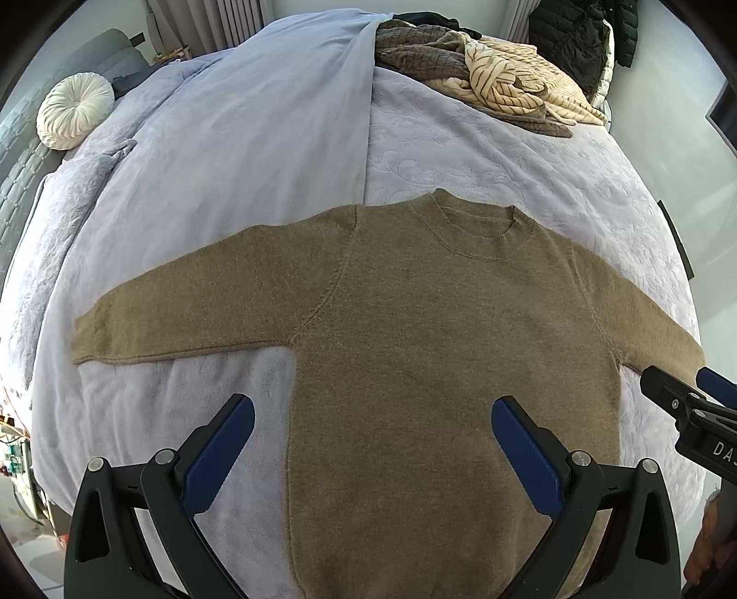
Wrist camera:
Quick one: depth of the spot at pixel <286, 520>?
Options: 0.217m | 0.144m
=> 0.217m
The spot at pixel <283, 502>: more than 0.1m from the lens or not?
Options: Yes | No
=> Yes
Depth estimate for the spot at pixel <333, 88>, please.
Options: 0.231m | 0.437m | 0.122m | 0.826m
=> 0.437m
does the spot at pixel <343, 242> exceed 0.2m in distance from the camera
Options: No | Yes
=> Yes
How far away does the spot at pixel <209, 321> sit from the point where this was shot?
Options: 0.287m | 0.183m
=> 0.287m
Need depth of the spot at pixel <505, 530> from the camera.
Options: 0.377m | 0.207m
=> 0.207m
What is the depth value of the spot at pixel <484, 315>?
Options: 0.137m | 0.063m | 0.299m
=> 0.299m
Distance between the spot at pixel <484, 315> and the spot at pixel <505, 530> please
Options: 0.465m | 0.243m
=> 0.243m
